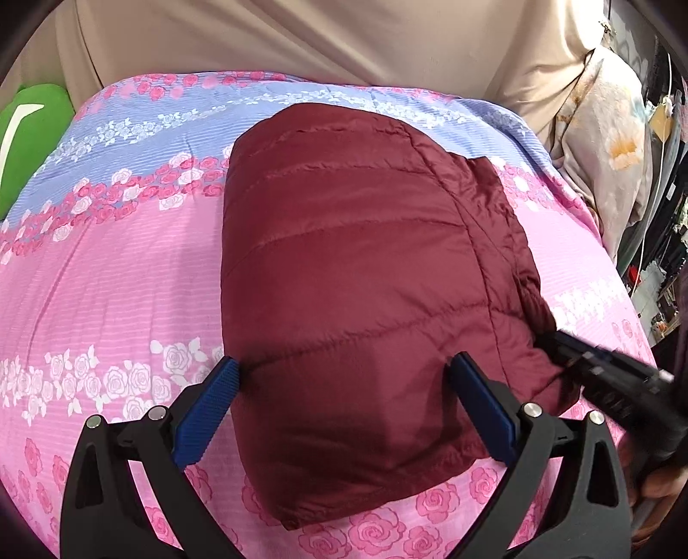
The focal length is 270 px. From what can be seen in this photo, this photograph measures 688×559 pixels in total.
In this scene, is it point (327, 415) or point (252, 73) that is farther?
point (252, 73)

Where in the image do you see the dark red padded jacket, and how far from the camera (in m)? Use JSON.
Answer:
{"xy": [366, 267], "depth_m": 0.129}

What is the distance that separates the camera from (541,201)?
1.421 ft

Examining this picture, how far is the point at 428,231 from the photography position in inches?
5.87

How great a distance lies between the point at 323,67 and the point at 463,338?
23.99 inches

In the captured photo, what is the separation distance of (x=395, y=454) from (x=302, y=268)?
0.096 meters

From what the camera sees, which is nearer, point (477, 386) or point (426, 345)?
point (477, 386)

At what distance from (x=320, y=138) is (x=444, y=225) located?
0.116m

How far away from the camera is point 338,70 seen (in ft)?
1.518

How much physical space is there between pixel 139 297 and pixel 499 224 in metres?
0.314

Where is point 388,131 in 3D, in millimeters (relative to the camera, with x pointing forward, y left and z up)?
(202, -39, 129)

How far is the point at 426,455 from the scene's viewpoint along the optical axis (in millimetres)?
100

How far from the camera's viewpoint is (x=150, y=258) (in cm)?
21.7

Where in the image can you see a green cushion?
(30, 142)

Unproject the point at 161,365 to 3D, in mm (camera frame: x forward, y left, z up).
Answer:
(160, 139, -64)

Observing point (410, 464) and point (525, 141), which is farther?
point (525, 141)

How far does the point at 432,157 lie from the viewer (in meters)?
0.191

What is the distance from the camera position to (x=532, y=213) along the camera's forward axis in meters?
0.399

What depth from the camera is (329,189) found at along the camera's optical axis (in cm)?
15.6
